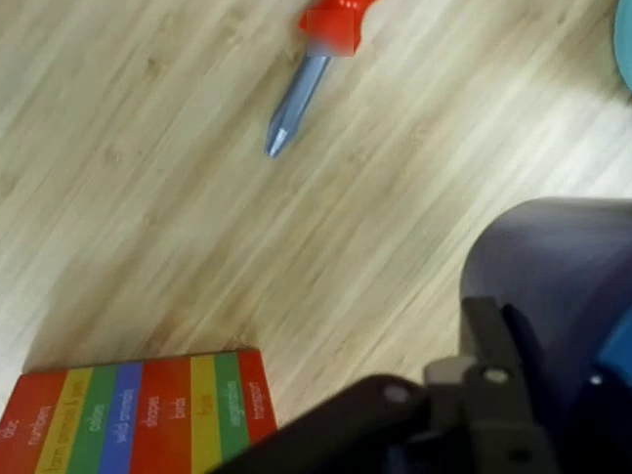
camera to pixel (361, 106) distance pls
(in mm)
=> 315 mm
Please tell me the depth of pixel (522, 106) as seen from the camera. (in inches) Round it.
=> 13 in
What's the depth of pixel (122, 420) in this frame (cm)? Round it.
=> 28 cm
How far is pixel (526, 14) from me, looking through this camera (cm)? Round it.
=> 31 cm
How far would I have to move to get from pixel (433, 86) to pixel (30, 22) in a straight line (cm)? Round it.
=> 16 cm
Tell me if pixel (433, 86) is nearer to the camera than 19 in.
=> Yes
